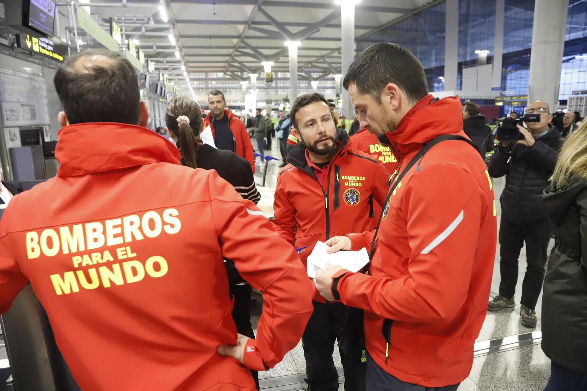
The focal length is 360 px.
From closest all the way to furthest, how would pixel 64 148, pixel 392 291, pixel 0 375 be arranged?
pixel 64 148 < pixel 392 291 < pixel 0 375

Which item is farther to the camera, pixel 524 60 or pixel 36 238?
pixel 524 60

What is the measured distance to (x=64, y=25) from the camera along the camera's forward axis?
830 cm

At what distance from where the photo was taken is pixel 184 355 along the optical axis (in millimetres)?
987

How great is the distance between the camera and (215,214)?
91cm

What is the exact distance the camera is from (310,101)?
235 centimetres

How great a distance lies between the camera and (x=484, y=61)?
20938mm

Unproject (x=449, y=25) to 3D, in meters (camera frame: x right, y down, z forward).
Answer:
(9.00, -9.79, 20.52)

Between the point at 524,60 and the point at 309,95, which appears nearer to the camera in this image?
the point at 309,95

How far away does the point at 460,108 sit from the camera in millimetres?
1230

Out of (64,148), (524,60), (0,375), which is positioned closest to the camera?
(64,148)

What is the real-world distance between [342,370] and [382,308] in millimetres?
1821

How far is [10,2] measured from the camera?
14.0 ft

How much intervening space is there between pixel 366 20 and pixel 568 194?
25.9 metres

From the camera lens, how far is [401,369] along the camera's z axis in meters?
1.24

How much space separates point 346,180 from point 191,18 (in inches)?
825

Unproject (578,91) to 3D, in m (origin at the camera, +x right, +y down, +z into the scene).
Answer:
(14.36, -5.23, 17.92)

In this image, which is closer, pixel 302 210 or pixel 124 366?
pixel 124 366

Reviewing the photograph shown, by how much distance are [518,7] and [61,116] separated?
77.9ft

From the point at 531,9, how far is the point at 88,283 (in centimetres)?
2375

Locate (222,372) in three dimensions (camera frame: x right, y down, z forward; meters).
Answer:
(-0.21, 0.51, 1.03)

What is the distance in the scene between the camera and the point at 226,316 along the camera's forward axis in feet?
3.53

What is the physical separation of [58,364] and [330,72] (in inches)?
1766
